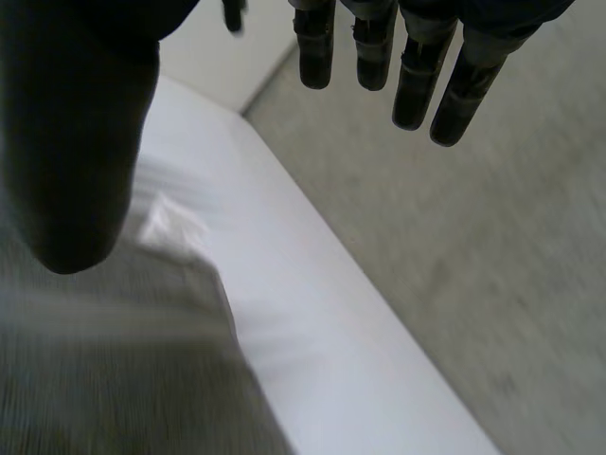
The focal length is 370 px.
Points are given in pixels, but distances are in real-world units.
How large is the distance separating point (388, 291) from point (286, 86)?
19.27 inches

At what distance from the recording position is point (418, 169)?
2.159ft

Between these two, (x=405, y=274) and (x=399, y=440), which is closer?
(x=399, y=440)

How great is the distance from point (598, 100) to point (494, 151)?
14.1 centimetres

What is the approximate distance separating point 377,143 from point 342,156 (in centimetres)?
7.7

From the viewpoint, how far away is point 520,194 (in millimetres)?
567

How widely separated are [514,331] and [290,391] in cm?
39.6

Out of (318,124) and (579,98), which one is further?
(318,124)

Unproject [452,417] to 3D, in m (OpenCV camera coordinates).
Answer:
(0.226, 0.287, 0.549)

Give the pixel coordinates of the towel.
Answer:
(114, 360)

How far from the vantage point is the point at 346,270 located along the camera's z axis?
2.177ft

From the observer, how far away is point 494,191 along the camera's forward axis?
1.928ft

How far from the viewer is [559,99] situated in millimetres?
538

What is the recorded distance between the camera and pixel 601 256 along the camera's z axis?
0.510 metres

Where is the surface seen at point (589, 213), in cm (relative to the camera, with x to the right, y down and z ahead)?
(40.6, -1.5, 51.8)

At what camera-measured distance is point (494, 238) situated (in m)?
0.588

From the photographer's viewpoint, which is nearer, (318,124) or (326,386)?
(326,386)

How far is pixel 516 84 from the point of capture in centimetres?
56.9
